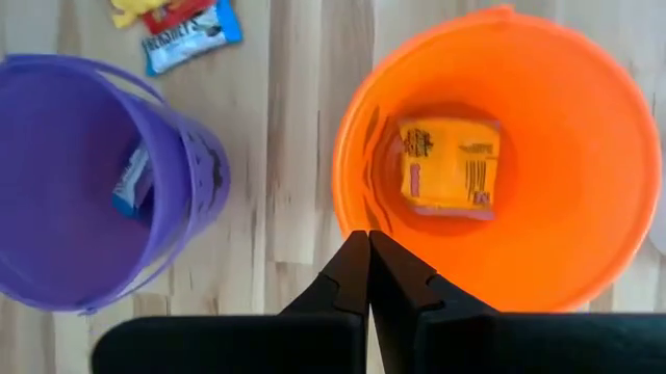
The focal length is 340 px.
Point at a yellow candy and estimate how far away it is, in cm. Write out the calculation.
Pixel: (452, 144)
Endpoints: (403, 166), (496, 166)
Apparent size = 496 - 403 = 93 px
True size ≈ 7.1 cm
Distance = focal length * true size / apparent size = 340 * 7.1 / 93 = 26.0 cm
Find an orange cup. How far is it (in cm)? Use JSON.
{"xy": [501, 67], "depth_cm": 18.6}
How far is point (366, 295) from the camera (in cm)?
6.6
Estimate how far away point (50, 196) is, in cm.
25.3
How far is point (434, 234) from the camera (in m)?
0.267
